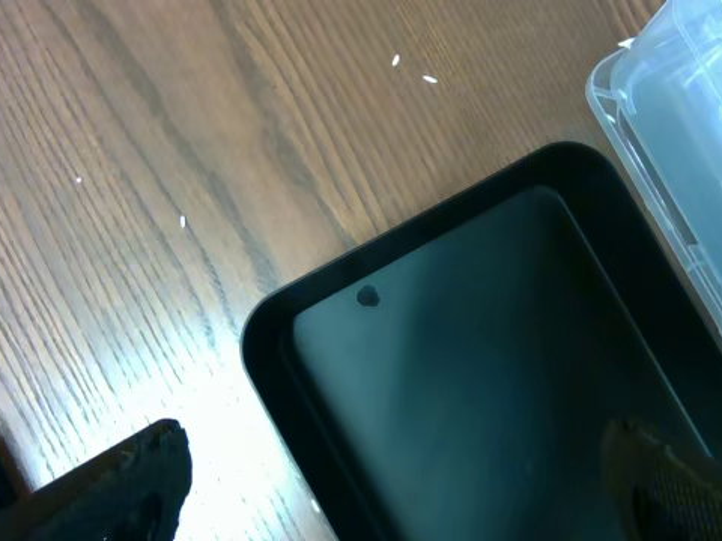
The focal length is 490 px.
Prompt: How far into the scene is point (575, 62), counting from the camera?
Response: Looks like 26.8 cm.

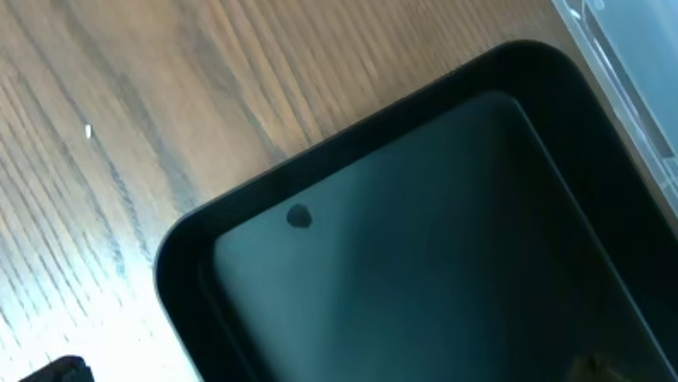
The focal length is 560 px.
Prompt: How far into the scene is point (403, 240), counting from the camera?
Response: Looks like 25.5 cm.

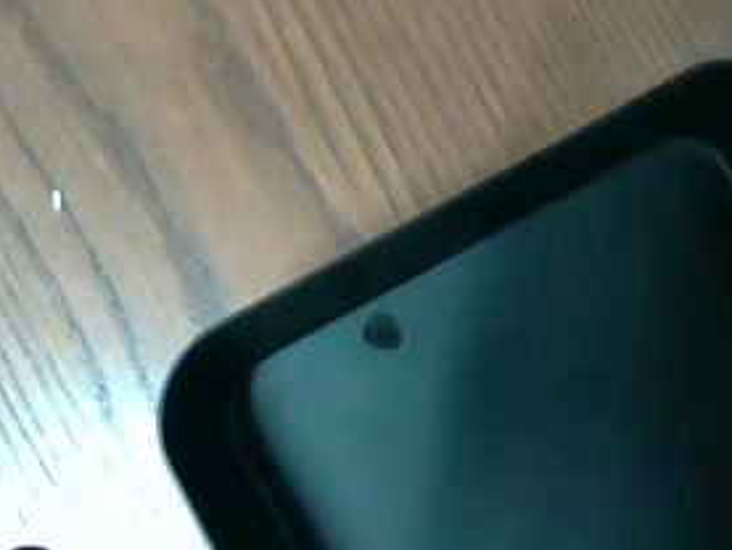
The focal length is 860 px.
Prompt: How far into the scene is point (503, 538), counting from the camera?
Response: Looks like 24.6 cm.

